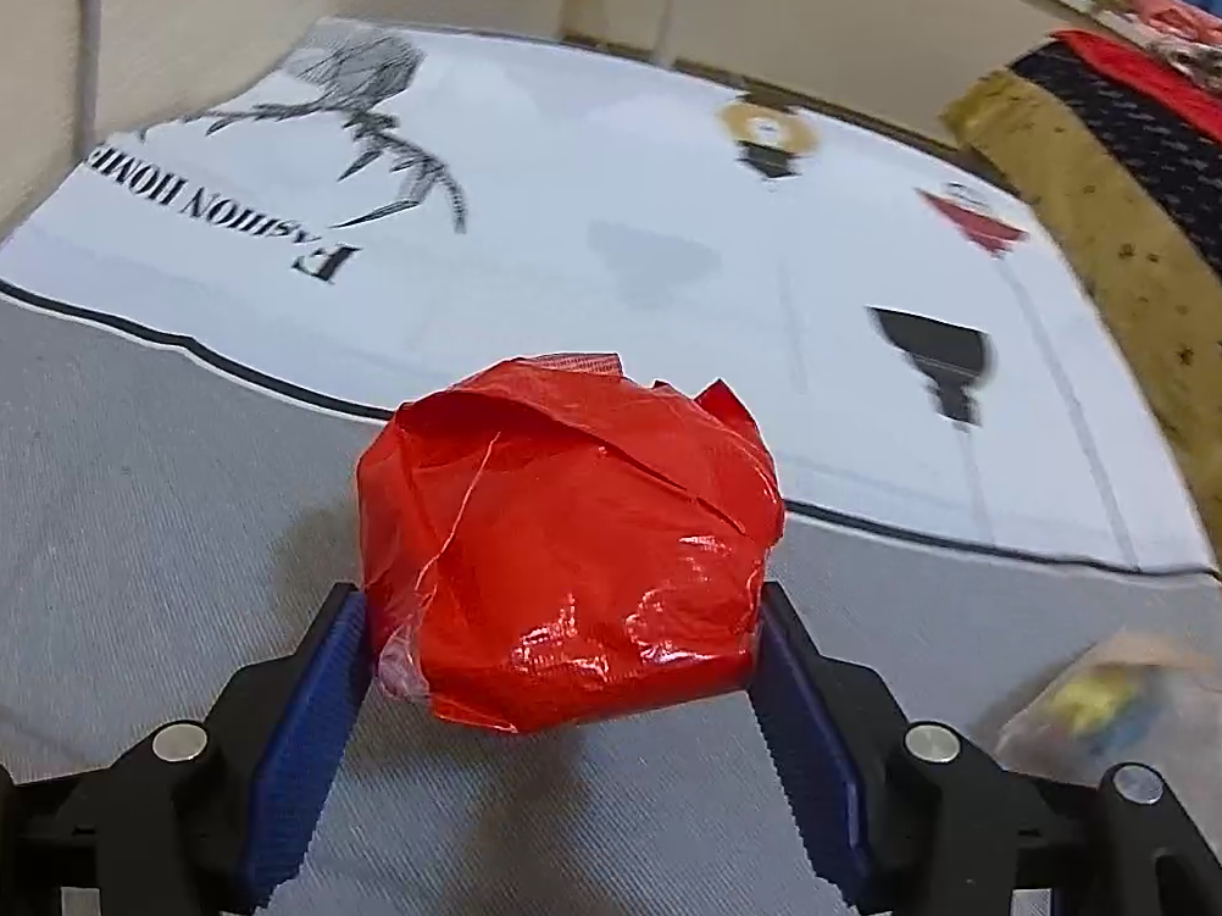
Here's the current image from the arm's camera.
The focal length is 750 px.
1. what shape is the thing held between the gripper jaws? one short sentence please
it's a rounded, lumpy bundle with a few folded edges.
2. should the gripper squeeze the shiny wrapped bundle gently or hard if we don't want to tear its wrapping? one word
gently
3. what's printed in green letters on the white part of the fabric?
the letters are black, reading fashion home
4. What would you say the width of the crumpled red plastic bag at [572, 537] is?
roughly 2.9 inches
